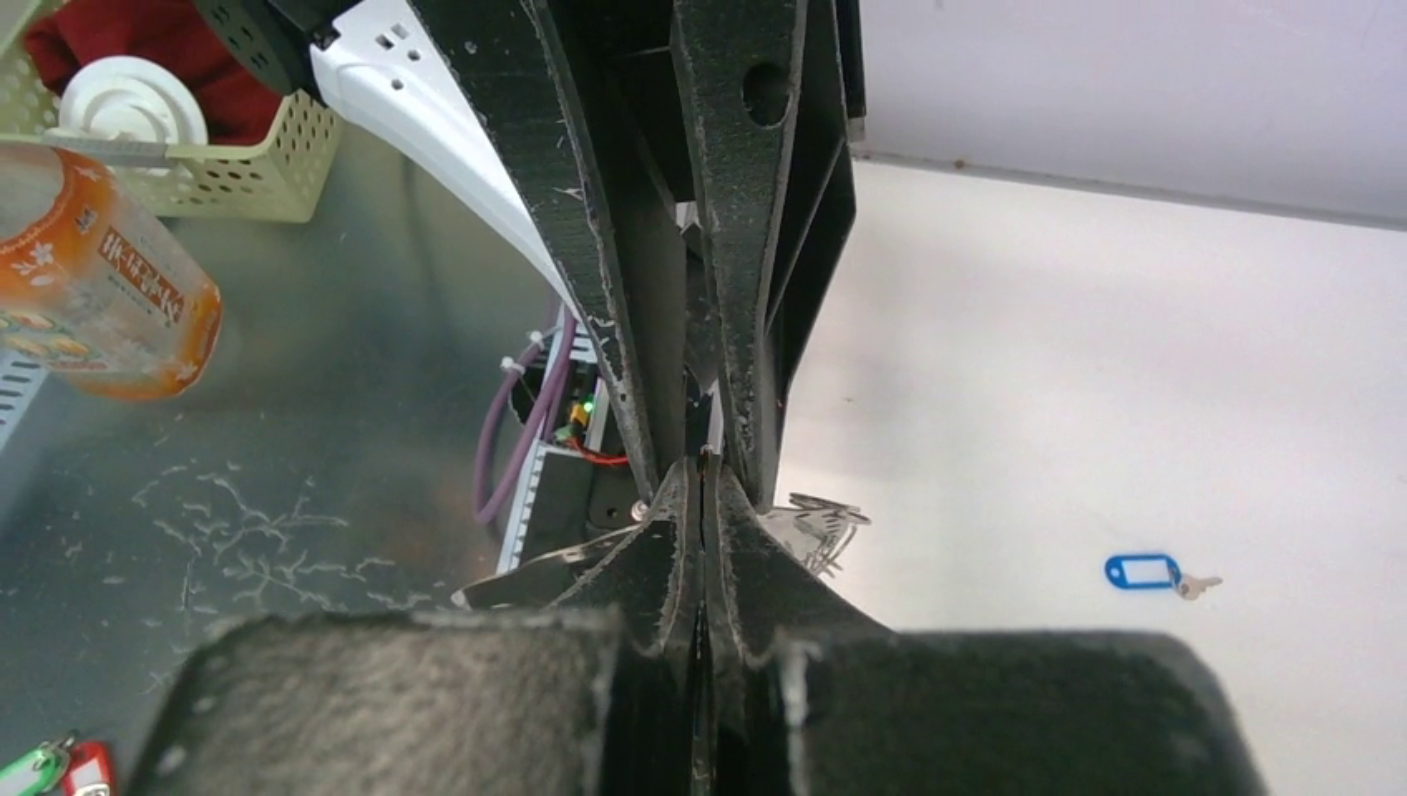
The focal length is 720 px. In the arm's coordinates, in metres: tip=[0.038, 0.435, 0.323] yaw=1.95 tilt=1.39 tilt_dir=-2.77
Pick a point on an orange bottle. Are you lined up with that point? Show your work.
Orange bottle: at (110, 299)
Spot straight below the gripper: (684, 676)
Error right in the image: about -0.326 m
Error up in the image: about 0.184 m
Image right, in the arm's axes = (cos(yaw), sin(yaw)) = (cos(1.95), sin(1.95)) = (-0.370, 0.929)
Image up, in the arm's axes = (-sin(yaw), cos(yaw)) = (-0.929, -0.370)
Move = error right * image right + error up * image up = -0.326 * (-0.370, 0.929) + 0.184 * (-0.929, -0.370) = (-0.050, -0.371) m
Target = tip + move = (0.038, 0.435) + (-0.050, -0.371) = (-0.012, 0.064) m
Length of the move = sqrt((-0.050)^2 + (-0.371)^2) = 0.374 m
Lined up (within 0.02 m)? 0.374 >= 0.02, so no
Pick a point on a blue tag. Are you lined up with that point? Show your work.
Blue tag: at (1140, 571)
Spot straight below the gripper: (684, 676)
Error right in the image: about 0.296 m
Error up in the image: about 0.063 m
Image right, in the arm's axes = (cos(yaw), sin(yaw)) = (cos(1.95), sin(1.95)) = (-0.370, 0.929)
Image up, in the arm's axes = (-sin(yaw), cos(yaw)) = (-0.929, -0.370)
Move = error right * image right + error up * image up = 0.296 * (-0.370, 0.929) + 0.063 * (-0.929, -0.370) = (-0.168, 0.252) m
Target = tip + move = (0.038, 0.435) + (-0.168, 0.252) = (-0.130, 0.687) m
Length of the move = sqrt((-0.168)^2 + 0.252^2) = 0.303 m
Lined up (within 0.02 m)? 0.303 >= 0.02, so no
